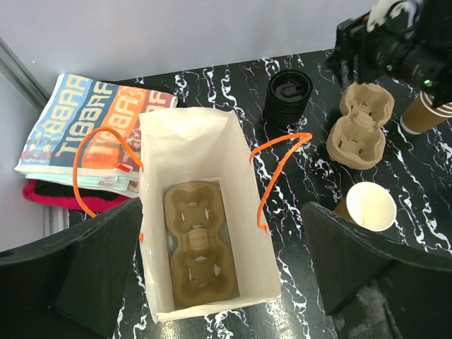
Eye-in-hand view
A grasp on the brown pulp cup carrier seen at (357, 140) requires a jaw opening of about 93 millimeters.
